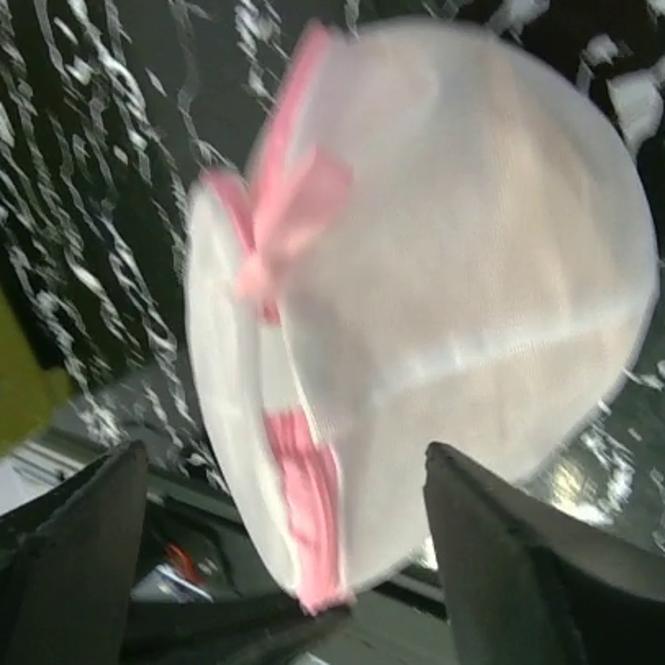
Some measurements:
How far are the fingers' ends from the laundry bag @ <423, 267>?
62 millimeters
